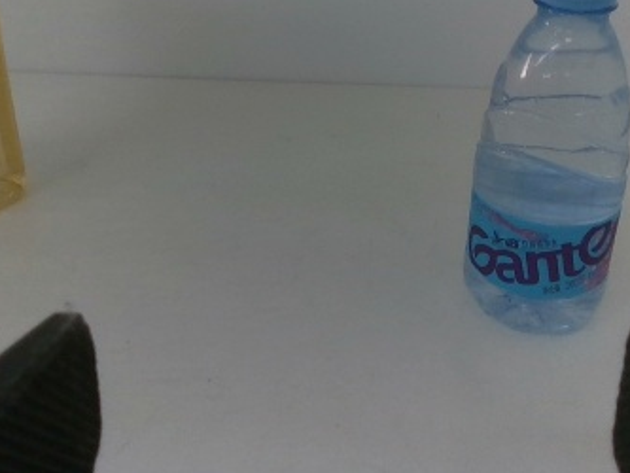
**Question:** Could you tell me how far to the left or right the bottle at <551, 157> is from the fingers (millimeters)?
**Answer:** 91mm right

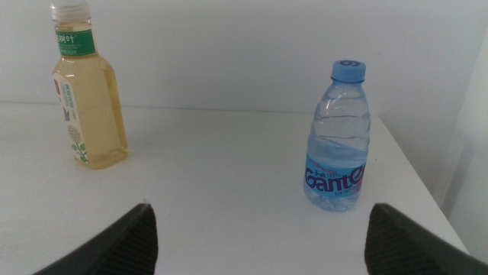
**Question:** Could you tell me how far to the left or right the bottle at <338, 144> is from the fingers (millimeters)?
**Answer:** 90mm right

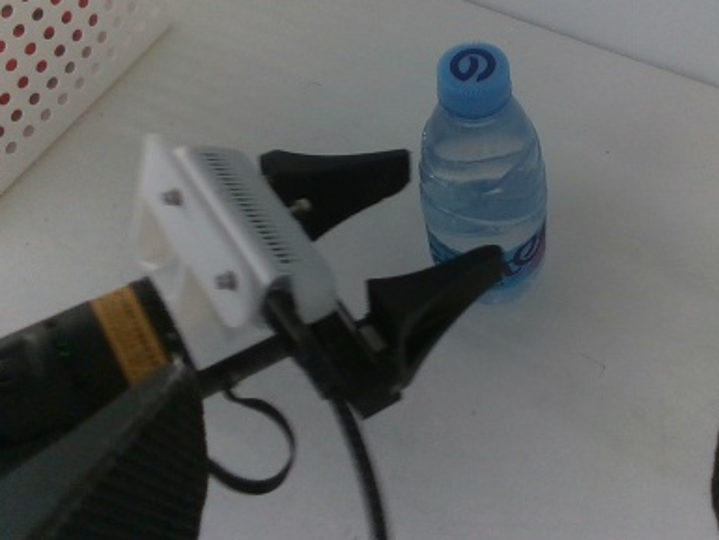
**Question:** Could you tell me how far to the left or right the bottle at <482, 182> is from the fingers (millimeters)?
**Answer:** 24mm right

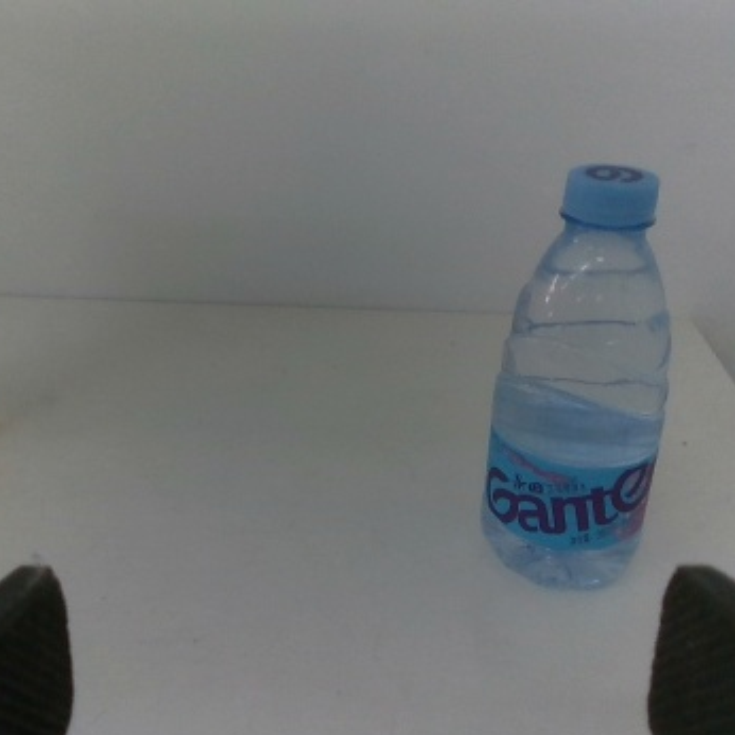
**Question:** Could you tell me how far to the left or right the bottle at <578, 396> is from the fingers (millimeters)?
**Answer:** 91mm right

